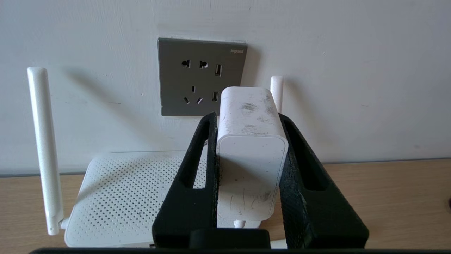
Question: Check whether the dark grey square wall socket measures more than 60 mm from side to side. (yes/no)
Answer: yes

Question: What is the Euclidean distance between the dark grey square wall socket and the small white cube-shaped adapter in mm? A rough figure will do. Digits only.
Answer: 180

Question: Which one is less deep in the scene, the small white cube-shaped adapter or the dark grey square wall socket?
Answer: small white cube-shaped adapter

